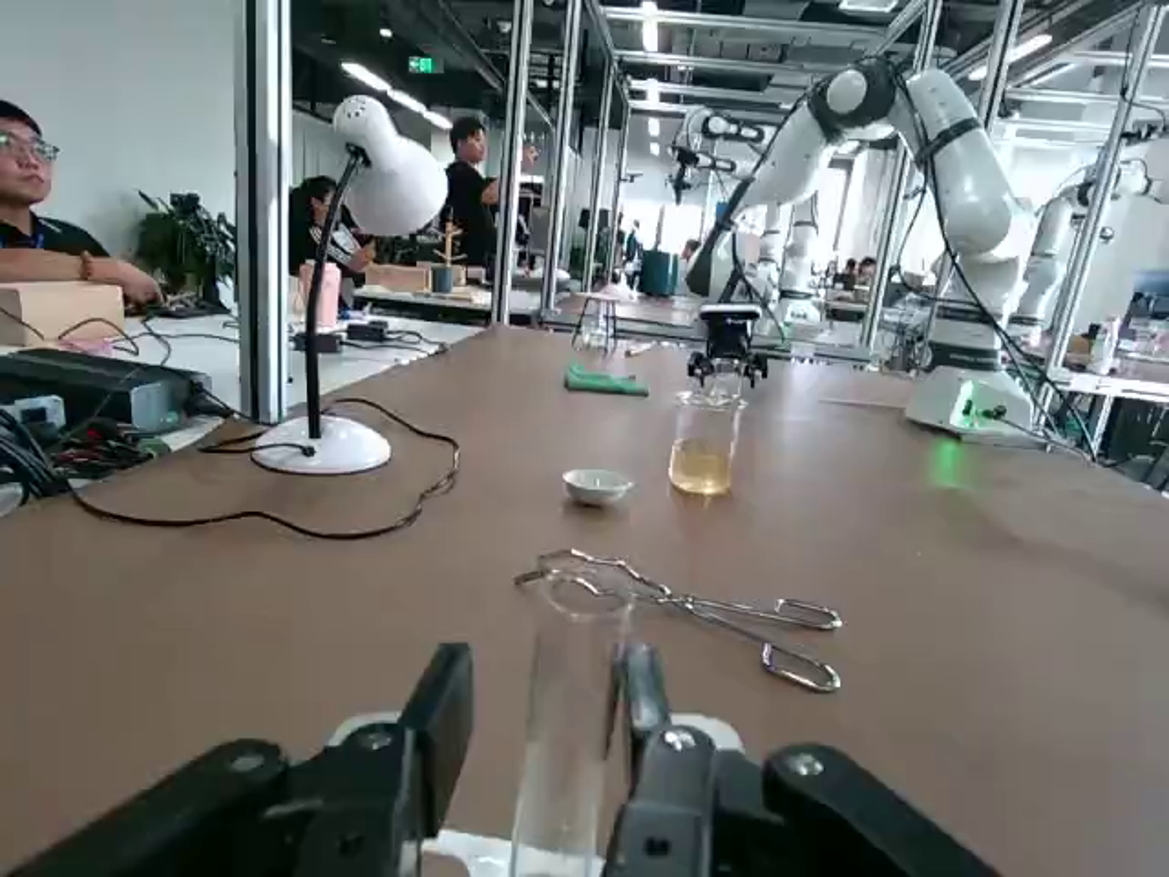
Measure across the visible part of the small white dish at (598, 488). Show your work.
Physical span ≈ 6.1 cm
Edge pixels: (567, 488), (631, 488)
Span in the image = 631 − 567 = 64 px
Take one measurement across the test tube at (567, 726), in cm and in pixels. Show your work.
Physical span ≈ 1.7 cm
Edge pixels: (529, 724), (611, 730)
Span in the image = √((611 − 529)² + (730 − 724)²) = 82 px
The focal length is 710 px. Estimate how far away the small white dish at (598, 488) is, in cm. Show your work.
Depth = focal length × physical span ÷ span in the image = 710 × 6.1 ÷ 64 = 67.7 cm
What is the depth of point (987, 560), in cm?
66.0
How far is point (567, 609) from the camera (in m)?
0.13
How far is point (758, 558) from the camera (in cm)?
61.3
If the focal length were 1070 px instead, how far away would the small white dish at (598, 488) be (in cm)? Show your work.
Depth = focal length × physical span ÷ span in the image = 1070 × 6.1 ÷ 64 = 102.0 cm
